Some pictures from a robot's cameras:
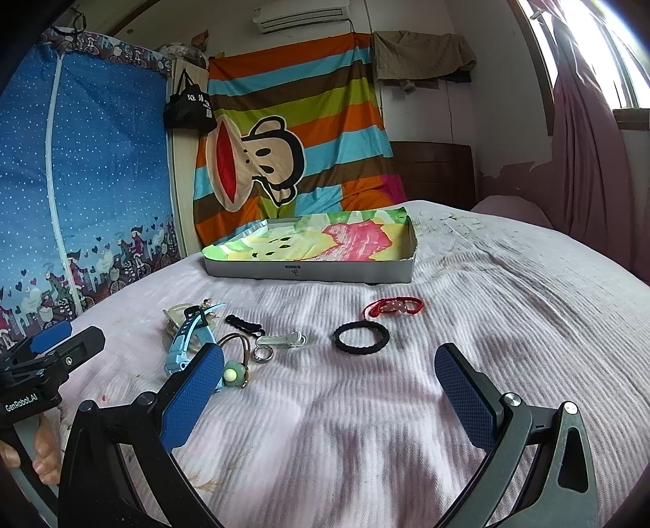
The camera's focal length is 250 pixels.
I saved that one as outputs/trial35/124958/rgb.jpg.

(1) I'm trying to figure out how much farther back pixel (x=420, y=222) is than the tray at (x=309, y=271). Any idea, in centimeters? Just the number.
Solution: 16.2
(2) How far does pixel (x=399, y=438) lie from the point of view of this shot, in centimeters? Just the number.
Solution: 12.8
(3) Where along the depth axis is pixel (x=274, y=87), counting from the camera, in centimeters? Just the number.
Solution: 138.3
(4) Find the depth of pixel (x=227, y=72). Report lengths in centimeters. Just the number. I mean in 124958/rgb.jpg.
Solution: 129.6
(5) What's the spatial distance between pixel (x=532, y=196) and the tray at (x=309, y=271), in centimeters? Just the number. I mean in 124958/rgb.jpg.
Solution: 123.9
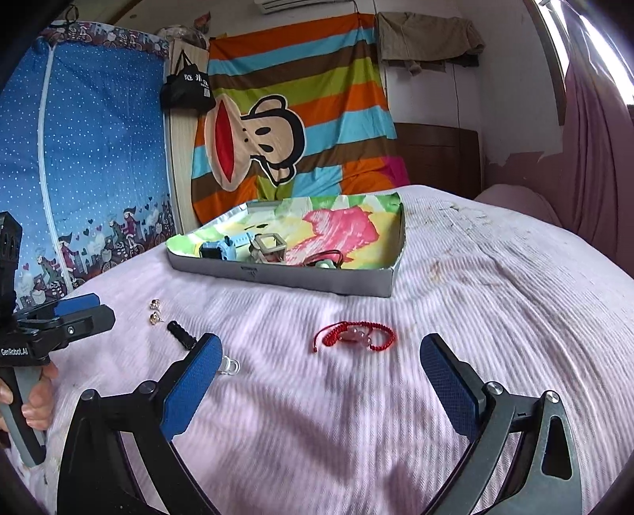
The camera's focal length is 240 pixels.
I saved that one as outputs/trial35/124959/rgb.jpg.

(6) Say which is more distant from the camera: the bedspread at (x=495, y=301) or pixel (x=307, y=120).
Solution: pixel (x=307, y=120)
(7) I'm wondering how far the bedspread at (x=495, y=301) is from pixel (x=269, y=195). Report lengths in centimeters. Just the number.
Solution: 130.9
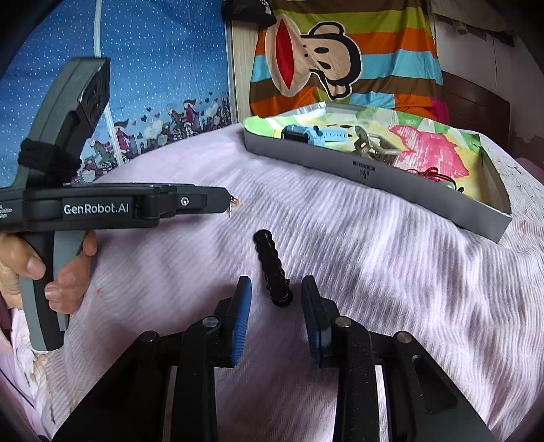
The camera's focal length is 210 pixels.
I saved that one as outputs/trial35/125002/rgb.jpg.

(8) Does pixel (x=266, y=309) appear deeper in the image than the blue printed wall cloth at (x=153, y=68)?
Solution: Nope
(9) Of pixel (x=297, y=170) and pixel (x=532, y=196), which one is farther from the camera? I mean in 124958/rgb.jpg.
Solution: pixel (x=297, y=170)
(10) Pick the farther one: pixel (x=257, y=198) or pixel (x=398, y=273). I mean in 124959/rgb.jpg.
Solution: pixel (x=257, y=198)
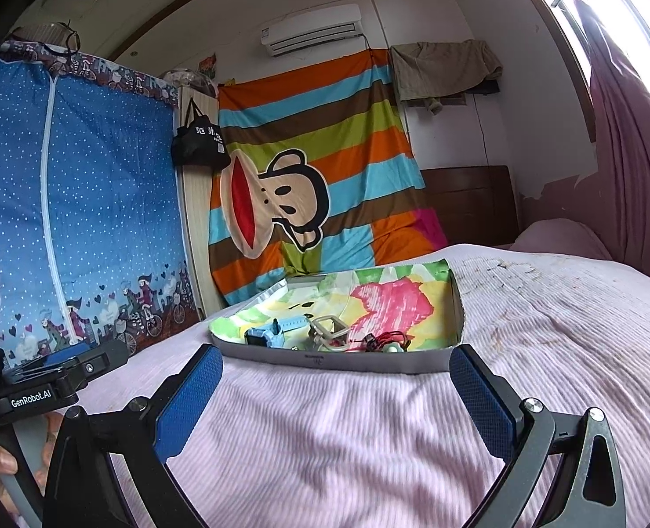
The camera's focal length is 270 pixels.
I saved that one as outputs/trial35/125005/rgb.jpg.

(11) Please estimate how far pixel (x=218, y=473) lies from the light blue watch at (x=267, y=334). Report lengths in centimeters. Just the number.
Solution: 19.2
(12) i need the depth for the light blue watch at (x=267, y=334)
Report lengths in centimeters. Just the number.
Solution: 33.5
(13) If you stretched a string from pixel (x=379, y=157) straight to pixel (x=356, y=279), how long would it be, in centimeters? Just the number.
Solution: 120.8
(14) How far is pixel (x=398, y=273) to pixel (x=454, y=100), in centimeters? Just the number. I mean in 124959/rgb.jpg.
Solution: 171.2
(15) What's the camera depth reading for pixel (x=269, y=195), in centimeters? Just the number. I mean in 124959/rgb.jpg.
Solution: 132.6
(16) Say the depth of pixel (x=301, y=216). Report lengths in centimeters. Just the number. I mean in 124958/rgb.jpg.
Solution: 57.3
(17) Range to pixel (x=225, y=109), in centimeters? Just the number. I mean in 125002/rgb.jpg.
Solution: 102.9
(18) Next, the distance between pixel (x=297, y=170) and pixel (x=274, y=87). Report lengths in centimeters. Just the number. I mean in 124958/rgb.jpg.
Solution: 70.0
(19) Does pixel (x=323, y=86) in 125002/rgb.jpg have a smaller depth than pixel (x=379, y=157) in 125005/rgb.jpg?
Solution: Yep
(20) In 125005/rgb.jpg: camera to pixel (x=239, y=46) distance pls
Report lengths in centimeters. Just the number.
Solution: 176.8
